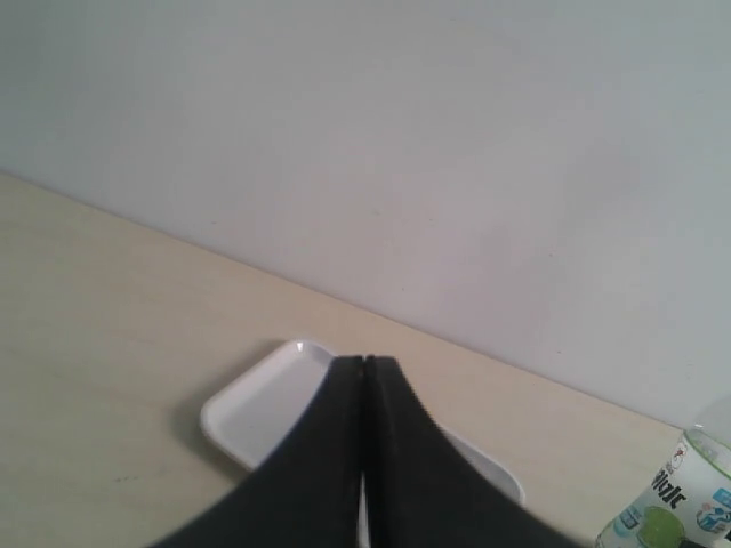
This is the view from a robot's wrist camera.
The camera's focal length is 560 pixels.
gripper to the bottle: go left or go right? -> Right.
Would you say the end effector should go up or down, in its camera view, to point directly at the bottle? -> Down.
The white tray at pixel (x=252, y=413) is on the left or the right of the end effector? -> Left.
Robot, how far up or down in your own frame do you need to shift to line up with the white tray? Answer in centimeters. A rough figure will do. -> Down: 22 centimetres.
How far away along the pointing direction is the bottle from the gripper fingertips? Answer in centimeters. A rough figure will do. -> 22 centimetres.
